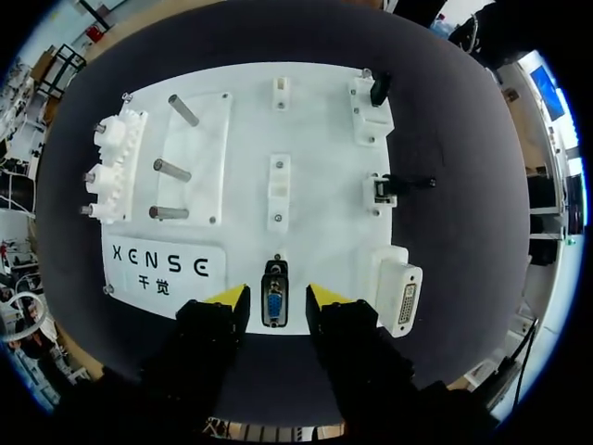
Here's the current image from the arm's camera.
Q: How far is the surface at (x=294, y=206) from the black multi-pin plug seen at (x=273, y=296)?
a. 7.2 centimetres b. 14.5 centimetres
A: a
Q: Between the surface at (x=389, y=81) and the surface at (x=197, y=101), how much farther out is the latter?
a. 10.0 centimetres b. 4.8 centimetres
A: b
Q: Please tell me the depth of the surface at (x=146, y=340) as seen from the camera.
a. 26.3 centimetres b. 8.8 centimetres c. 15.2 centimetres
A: c
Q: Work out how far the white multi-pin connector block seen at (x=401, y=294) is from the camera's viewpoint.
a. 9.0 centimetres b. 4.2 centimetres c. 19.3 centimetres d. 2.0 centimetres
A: a
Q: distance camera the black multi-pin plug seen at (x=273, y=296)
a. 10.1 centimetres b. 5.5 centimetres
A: a
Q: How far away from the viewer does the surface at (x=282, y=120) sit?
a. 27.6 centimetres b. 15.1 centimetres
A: b
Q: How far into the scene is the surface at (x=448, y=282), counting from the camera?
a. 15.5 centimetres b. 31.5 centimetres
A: a
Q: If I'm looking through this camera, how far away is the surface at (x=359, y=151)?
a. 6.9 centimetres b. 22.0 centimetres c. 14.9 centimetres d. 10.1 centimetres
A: c
